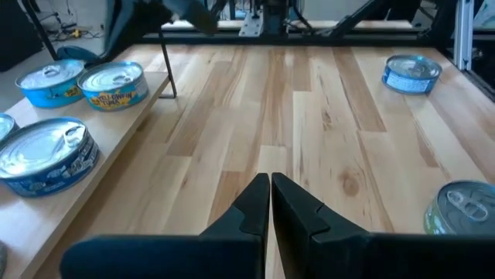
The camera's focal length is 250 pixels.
**Question:** nearest to the jaws — the blue-labelled tin located at x=49, y=151 or the blue-label tin located at x=49, y=87?
**Answer:** blue-labelled tin

**Question:** Side of the silver-lidded tin located at x=459, y=214 with respect to the end effector: left or right?
**Answer:** right

**Question:** Camera distance of the silver-lidded tin located at x=459, y=214 (millimeters)? Roughly is fine. Digits only.
**Answer:** 222

**Question:** gripper cam: up or down to line up with the silver-lidded tin located at x=459, y=214?
**Answer:** down

